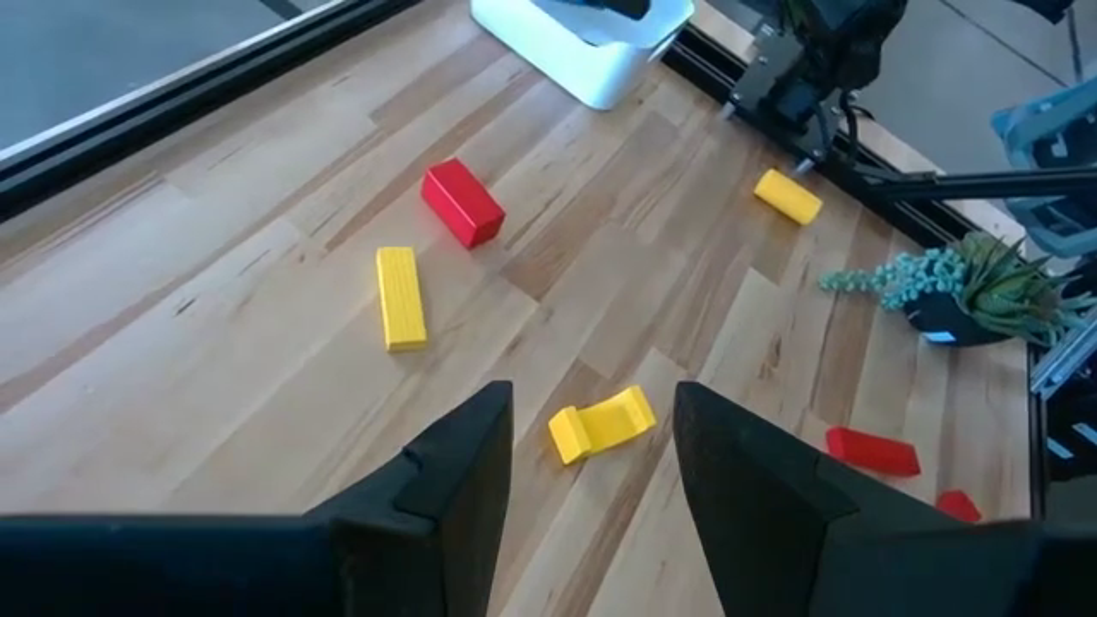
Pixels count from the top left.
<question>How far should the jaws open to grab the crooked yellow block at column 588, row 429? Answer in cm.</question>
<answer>Somewhere near 2.9 cm.</answer>
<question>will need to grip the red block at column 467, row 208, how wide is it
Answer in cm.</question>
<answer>3.8 cm, roughly.</answer>
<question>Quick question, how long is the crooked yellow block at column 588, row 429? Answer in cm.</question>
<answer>It comes to about 6.9 cm.</answer>
